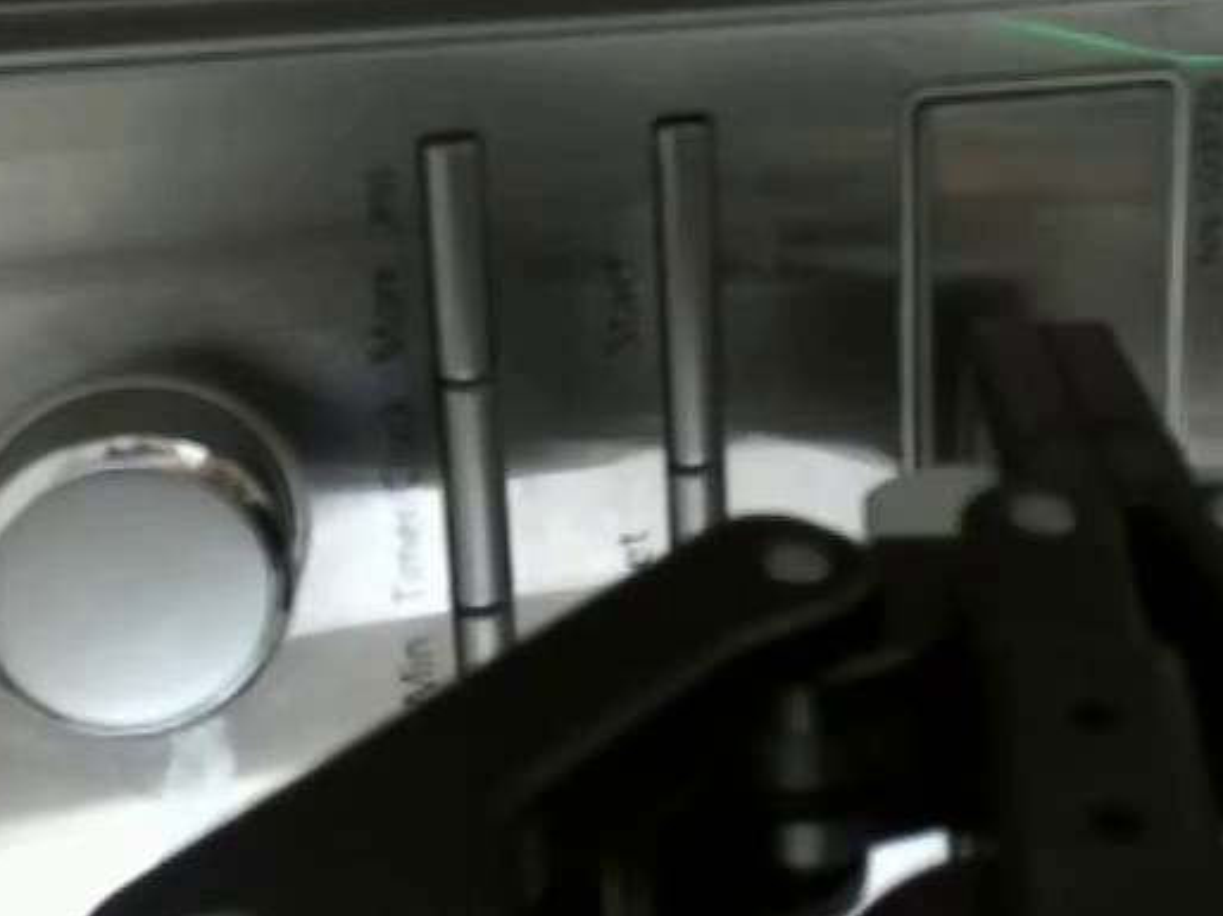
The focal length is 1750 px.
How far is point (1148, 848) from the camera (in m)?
0.084
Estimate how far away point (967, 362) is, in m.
0.164
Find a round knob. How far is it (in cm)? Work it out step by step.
Position in the image: (129, 526)
Endpoints: (129, 379), (129, 731)
Size in the image = 731 - 379 = 352 px
Physical size: about 2.9 cm
Depth = focal length * physical size / size in the image = 1750 * 2.9 / 352 = 14.4 cm
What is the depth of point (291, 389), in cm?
15.5
